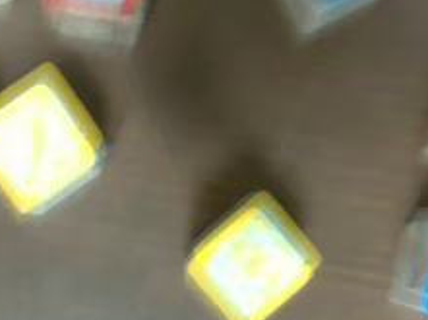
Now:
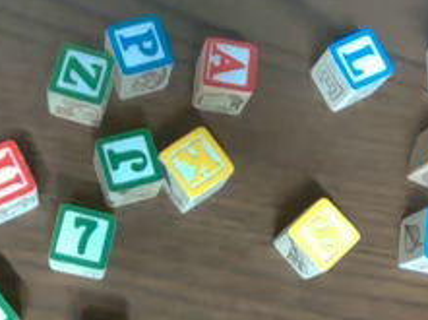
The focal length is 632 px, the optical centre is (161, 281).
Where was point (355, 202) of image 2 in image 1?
[328, 194]
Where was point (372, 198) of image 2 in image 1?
[360, 186]
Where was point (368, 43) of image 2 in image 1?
out of view
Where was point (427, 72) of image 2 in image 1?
out of view
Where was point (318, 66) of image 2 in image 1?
out of view
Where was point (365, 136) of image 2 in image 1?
[357, 78]
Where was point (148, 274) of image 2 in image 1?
out of view
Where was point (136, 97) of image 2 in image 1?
out of view
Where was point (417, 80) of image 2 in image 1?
out of view
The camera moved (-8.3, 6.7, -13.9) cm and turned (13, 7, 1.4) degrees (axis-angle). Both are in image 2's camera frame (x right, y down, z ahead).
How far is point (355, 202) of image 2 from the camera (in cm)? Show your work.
Same point in image 1: (328, 194)
Lens distortion: small
With the camera's turn undone = (328, 194) rotated by (-13, -7, -1.4) degrees = (246, 336)
Disparity in y = 336 - 202 = 134 px
Pixels from centre = 336 - 281 = 55 px
Depth = (focal length · move down - pixels from centre · move ahead) / disparity = (632 · 6.7 - 55 · (-13.9)) / 134 = (4234.4 - (-764.5)) / 134 = 4998.9 / 134 = 37.3 cm
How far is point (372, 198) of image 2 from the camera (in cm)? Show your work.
Same point in image 1: (360, 186)
Lens distortion: small
With the camera's turn undone = (360, 186) rotated by (-13, -7, -1.4) degrees = (276, 327)
Disparity in y = 327 - 198 = 129 px
Pixels from centre = 327 - 281 = 46 px
Depth = (focal length · move down - pixels from centre · move ahead) / disparity = (632 · 6.7 - 46 · (-13.9)) / 129 = (4234.4 - (-639.4)) / 129 = 4873.8 / 129 = 37.8 cm
